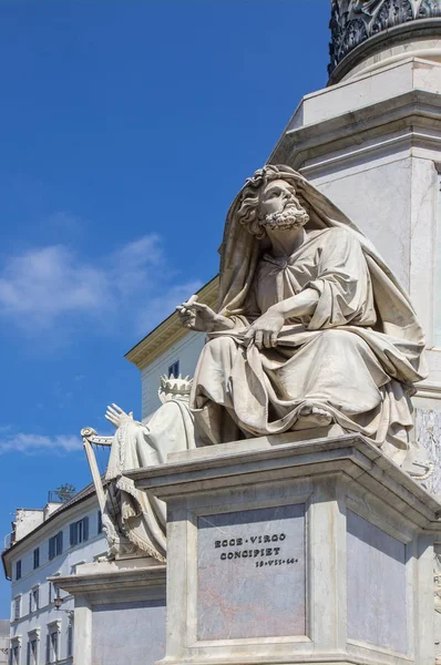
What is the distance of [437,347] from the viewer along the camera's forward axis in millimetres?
10492

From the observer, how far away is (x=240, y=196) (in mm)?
9875

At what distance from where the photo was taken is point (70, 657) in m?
65.8

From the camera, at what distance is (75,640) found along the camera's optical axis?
11.6 metres

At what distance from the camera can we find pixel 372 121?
1112cm

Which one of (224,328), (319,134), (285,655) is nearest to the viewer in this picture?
(285,655)

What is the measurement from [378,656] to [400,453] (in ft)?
5.19

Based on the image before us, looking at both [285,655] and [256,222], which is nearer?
[285,655]

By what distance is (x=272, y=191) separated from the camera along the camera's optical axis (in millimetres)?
9609

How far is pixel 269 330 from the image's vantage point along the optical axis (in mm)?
8969

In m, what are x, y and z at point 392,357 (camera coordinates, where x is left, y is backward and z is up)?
(-1.25, -9.02, -0.18)

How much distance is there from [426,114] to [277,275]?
2325mm

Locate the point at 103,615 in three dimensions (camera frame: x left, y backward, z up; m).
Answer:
(1.08, -11.51, -2.62)

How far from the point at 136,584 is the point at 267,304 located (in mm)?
3020

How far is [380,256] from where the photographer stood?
983cm

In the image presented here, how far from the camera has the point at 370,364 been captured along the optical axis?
8.95 m

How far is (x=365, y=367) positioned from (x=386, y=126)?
10.0 feet

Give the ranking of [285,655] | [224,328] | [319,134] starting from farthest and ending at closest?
[319,134], [224,328], [285,655]

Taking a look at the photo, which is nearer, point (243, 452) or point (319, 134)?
point (243, 452)

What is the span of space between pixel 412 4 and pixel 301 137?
1888 millimetres

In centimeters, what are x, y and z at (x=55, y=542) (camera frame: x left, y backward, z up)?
(971, -7350, -1239)

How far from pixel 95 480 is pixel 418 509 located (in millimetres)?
4143

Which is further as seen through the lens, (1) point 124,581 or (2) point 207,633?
(1) point 124,581
